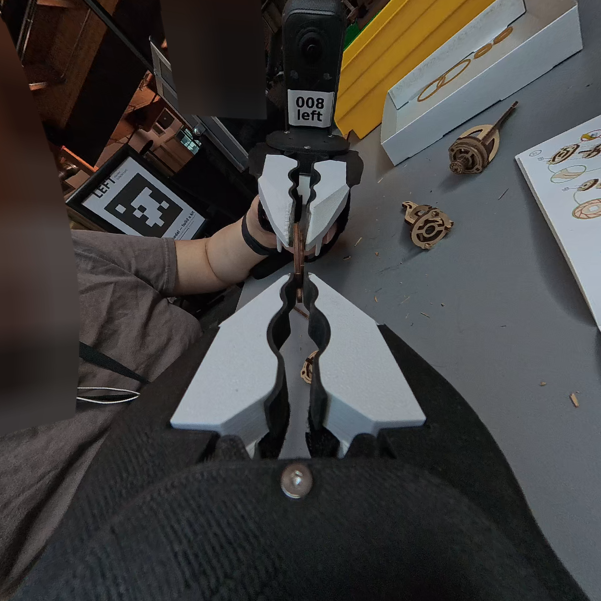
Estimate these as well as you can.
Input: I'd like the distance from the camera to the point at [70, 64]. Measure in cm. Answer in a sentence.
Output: From the viewpoint of this photo, the point at [70, 64] is 395.3 centimeters away.
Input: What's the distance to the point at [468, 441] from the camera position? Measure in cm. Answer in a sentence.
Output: The camera is separated from the point at [468, 441] by 6.1 centimeters.
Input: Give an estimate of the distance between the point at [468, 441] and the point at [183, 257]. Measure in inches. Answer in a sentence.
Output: The distance of the point at [468, 441] from the point at [183, 257] is about 18.3 inches.
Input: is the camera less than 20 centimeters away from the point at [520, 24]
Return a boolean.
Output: false
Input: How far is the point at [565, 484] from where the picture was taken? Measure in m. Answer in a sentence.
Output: Seen from the camera, the point at [565, 484] lies at a depth of 0.097 meters.
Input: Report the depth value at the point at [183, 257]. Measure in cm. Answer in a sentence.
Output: From the lens, the point at [183, 257] is about 44.5 centimeters away.
